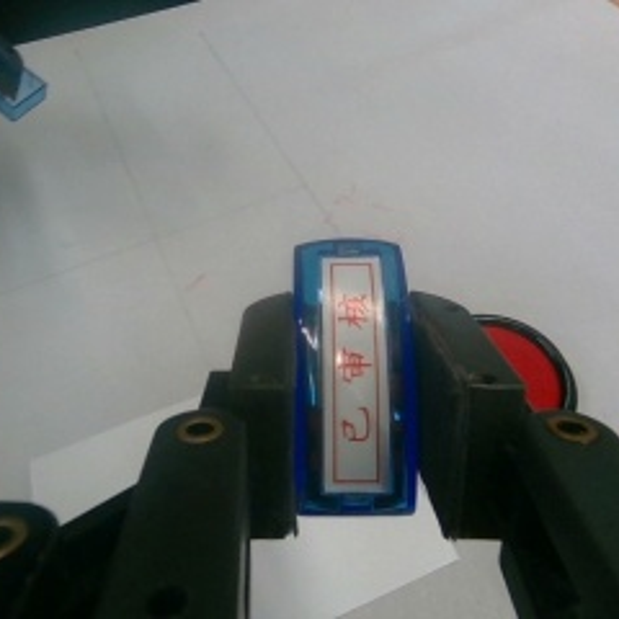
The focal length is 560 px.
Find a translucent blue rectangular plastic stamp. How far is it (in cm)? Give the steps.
Pixel: (357, 372)
Endpoints: (353, 240), (357, 511)
Apparent size = sqrt((357 - 353)^2 + (511 - 240)^2) = 271 px
Actual size ≈ 4.4 cm
Distance from the camera = focal length * actual size / apparent size = 560 * 4.4 / 271 = 9.1 cm
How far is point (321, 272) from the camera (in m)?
0.095
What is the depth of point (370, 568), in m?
0.208
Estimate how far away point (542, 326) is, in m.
0.266
